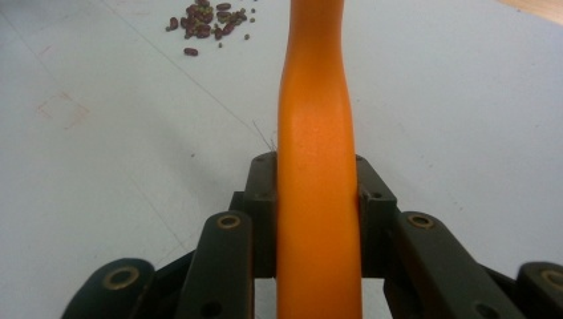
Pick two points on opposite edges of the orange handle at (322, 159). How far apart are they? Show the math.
Real size ~ 2.3 cm
Opposite edges: (278, 159), (355, 159)
Size in pixels = 355 - 278 = 77 px
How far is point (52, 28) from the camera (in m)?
0.309
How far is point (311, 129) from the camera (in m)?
0.087
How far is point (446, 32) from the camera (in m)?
0.286
